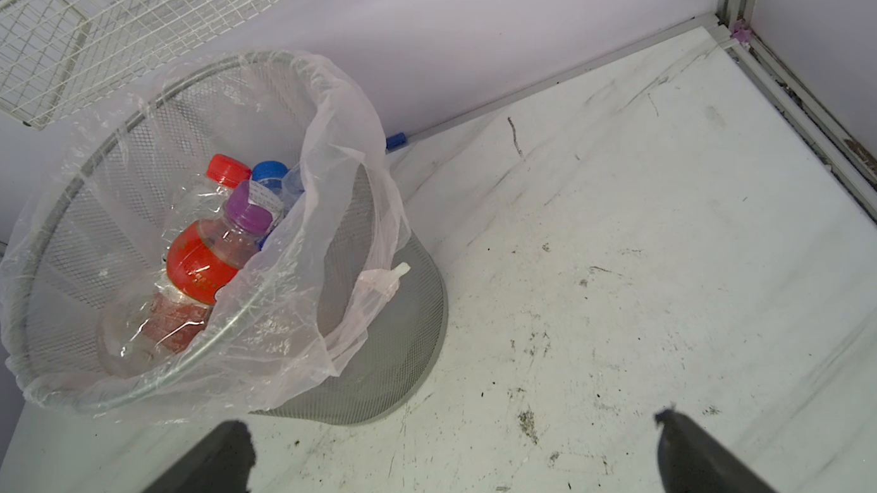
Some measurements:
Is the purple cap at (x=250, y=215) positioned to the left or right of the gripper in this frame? left
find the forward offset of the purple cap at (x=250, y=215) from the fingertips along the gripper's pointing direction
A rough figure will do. 18 cm
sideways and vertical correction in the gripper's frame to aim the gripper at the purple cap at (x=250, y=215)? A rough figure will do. 12 cm to the left; 5 cm down
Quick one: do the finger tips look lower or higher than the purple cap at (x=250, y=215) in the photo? lower
